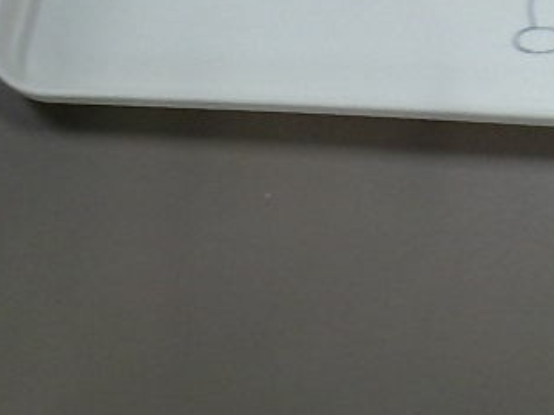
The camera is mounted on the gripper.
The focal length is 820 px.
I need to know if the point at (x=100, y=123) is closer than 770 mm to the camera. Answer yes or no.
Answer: yes
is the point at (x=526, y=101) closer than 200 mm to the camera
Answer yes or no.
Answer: no
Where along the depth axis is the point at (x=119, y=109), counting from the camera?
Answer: 345 mm
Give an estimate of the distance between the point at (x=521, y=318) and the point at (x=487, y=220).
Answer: 38 mm
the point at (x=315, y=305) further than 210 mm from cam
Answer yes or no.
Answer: yes
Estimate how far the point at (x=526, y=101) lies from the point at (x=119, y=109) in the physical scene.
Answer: 161 mm
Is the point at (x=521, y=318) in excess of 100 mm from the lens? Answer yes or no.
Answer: yes
